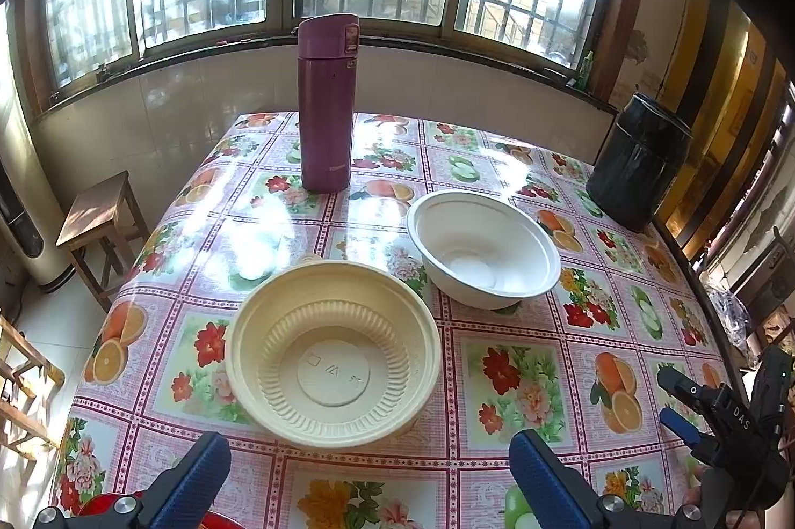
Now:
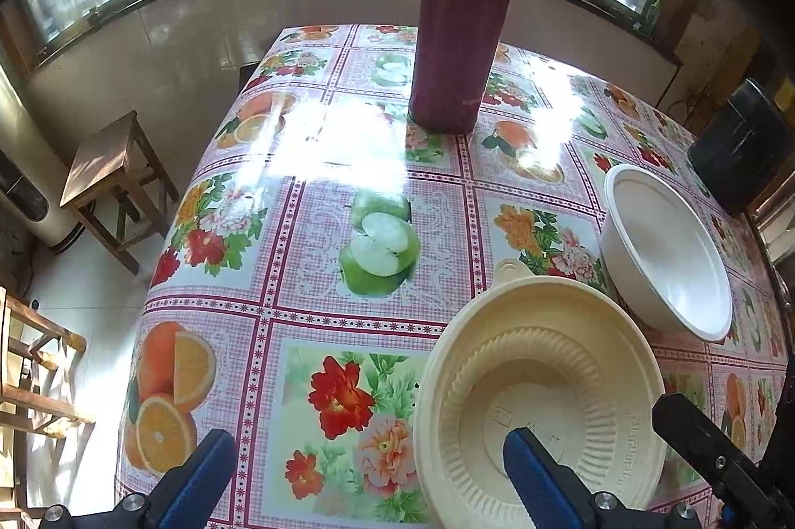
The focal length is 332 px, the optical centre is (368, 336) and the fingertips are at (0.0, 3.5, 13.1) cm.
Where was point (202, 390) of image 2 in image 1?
[137, 335]
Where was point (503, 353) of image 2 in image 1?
[314, 320]
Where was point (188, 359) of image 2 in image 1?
[133, 319]
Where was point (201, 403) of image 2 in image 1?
[134, 341]
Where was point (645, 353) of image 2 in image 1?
[421, 311]
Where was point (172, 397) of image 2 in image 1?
[119, 339]
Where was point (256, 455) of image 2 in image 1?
[157, 373]
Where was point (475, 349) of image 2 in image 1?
[289, 313]
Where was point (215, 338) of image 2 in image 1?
[150, 308]
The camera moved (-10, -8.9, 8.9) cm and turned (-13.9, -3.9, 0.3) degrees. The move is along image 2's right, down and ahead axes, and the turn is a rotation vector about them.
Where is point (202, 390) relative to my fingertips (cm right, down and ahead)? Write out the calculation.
Match in image 1: (137, 335)
Lens distortion: noticeable, but triangulation still works here
With the camera's turn undone = (137, 335) rotated by (13.9, 3.9, -0.3) degrees = (163, 256)
Disparity in y = 256 - 390 = -134 px
Pixels from centre = 256 - 336 = -80 px
Depth = (focal length * move down - pixels from centre * move ahead) / disparity = (332 * (-8.9) - (-80) * 8.9) / (-134) = (-2954.8 - (-712)) / (-134) = -2242.8 / (-134) = 16.7 cm
Right of the camera ≈ -9.2 cm
Down from the camera ≈ 3.0 cm
From the fingertips = (right, down, depth) - fingertips = (-9.2, 3.0, 16.7) - (0.0, 3.5, 13.1) = (-9.2, -0.5, 3.6) cm
Would closing now pinch that exact spot? no
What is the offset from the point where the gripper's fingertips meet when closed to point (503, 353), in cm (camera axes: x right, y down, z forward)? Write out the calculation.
Match in image 1: (314, 320)
Lens distortion: small
With the camera's turn undone = (314, 320) rotated by (13.9, 3.9, -0.3) degrees = (335, 237)
Disparity in x = 335 - 503 = -168 px
Pixels from centre = 335 - 368 = -33 px
Depth = (focal length * move right - pixels from centre * move ahead) / disparity = (332 * (-10) - (-33) * 8.9) / (-168) = (-3320 - (-293.7)) / (-168) = -3026.3 / (-168) = 18.0 cm
Right of the camera ≈ 7.8 cm
Down from the camera ≈ 1.0 cm
From the fingertips = (right, down, depth) - fingertips = (7.8, 1.0, 18.0) - (0.0, 3.5, 13.1) = (7.8, -2.5, 4.9) cm
Would closing now pinch that exact spot? no
